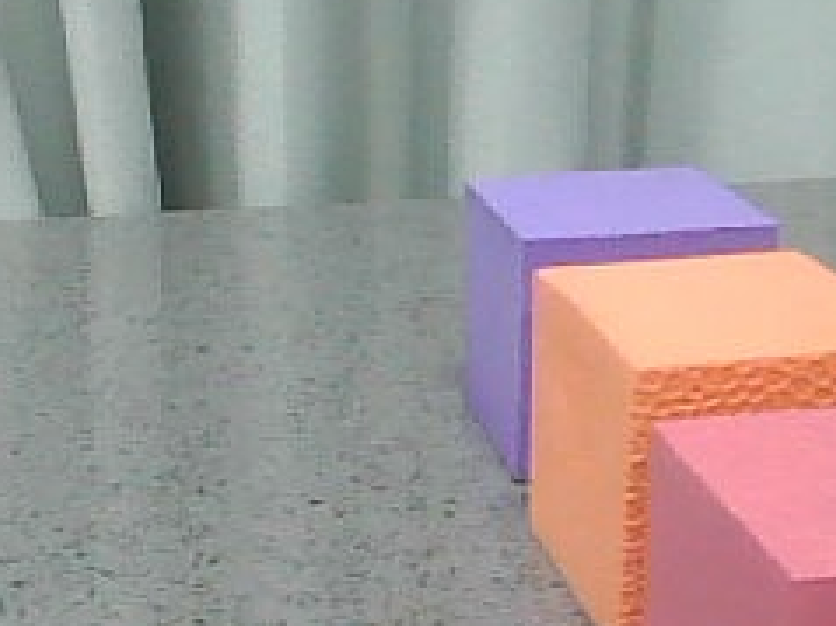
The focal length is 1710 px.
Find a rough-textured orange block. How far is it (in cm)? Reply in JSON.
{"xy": [746, 330], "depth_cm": 32.1}
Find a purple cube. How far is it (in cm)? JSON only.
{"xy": [543, 222], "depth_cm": 40.1}
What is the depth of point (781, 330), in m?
0.321
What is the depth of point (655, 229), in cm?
39.2
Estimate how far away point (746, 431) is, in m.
0.279
